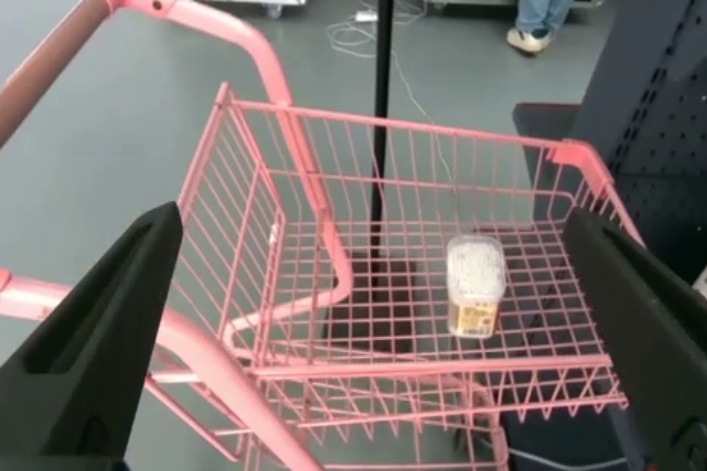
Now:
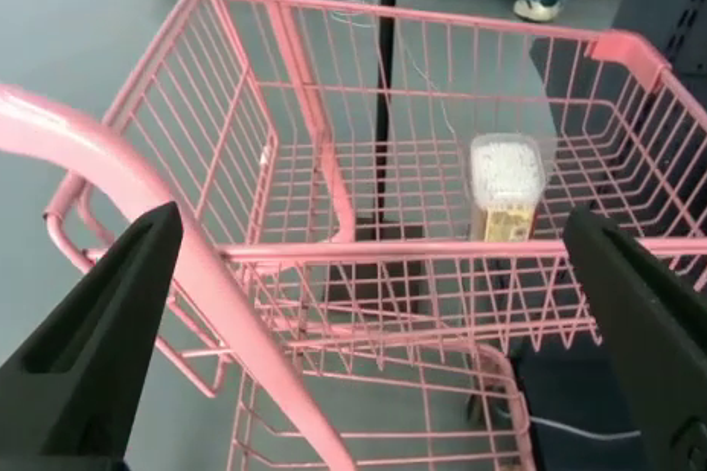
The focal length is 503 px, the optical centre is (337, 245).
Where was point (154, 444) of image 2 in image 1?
[171, 470]
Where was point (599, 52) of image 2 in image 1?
[559, 157]
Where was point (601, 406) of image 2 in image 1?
[572, 440]
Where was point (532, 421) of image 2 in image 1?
[511, 453]
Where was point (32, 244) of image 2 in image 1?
[54, 278]
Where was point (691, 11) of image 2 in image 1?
[633, 129]
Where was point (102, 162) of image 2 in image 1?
[171, 338]
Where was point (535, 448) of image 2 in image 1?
out of view
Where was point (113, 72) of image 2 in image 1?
[124, 103]
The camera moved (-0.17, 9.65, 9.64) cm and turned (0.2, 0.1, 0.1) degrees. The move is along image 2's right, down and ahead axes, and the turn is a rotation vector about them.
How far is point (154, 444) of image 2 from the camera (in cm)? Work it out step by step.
In image 1: (171, 470)
Lens distortion: small
Corrected for the turn = (171, 470) rotated by (-0.2, -0.1, -0.1) degrees = (170, 473)
Disparity in y = 473 - 444 = 29 px
Pixels from centre = 473 - 245 = 228 px
Depth = (focal length * move down - pixels from centre * move ahead) / disparity = (503 * 9.65 - 228 * 9.64) / 29 = (4853.95 - 2197.92) / 29 = 2656.03 / 29 = 91.6 cm
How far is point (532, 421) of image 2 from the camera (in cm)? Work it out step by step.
In image 1: (511, 453)
Lens distortion: small
Corrected for the turn = (511, 453) rotated by (-0.2, -0.1, -0.1) degrees = (511, 455)
Disparity in y = 455 - 421 = 34 px
Pixels from centre = 455 - 245 = 210 px
Depth = (focal length * move down - pixels from centre * move ahead) / disparity = (503 * 9.65 - 210 * 9.64) / 34 = (4853.95 - 2024.4) / 34 = 2829.55 / 34 = 83.2 cm
